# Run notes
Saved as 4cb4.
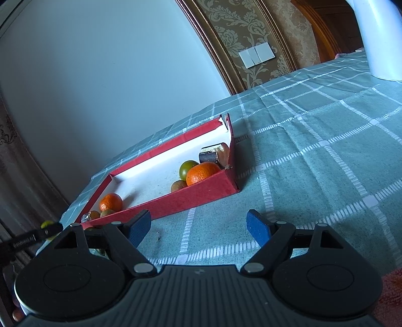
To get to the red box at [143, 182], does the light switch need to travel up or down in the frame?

down

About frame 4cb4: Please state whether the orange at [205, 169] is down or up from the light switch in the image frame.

down

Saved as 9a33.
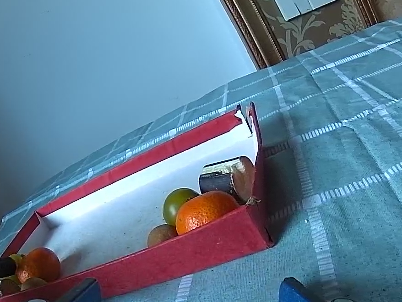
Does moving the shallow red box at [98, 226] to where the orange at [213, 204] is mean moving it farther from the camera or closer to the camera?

closer

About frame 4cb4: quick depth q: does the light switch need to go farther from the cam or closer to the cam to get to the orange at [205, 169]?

closer

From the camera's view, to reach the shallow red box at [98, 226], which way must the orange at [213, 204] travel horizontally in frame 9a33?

left

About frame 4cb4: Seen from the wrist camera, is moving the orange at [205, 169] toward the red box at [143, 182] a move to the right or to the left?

left

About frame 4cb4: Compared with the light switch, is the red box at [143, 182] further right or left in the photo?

left

